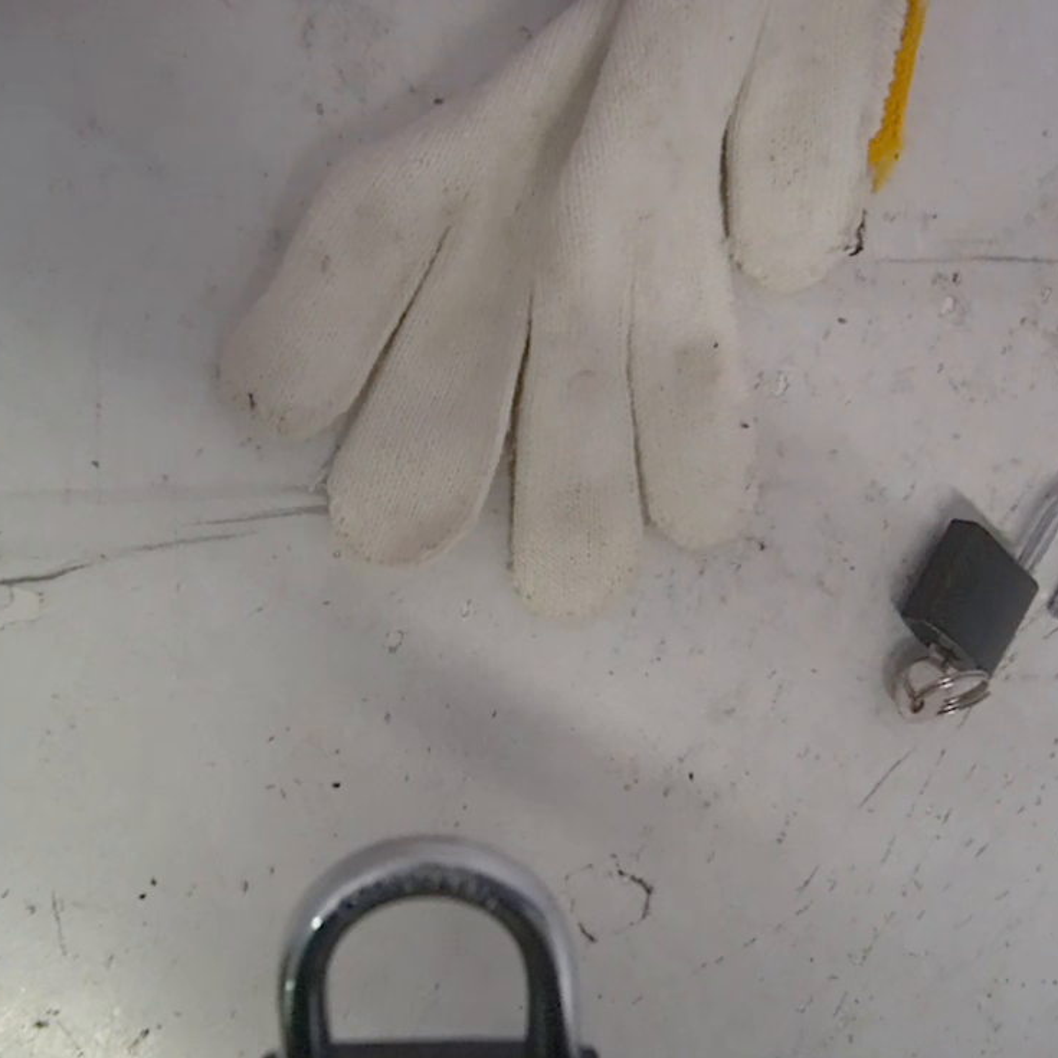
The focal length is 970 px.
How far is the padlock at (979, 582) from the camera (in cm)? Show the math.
True size ≈ 3.3 cm
Edge pixels: (937, 540), (1021, 625)
Apparent size = √((1021 - 937)² + (625 - 540)²) = 120 px
Depth = focal length · true size / apparent size = 970 · 3.3 / 120 = 26.7 cm
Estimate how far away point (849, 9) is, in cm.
20.6
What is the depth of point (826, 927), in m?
0.26
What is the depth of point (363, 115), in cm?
19.8
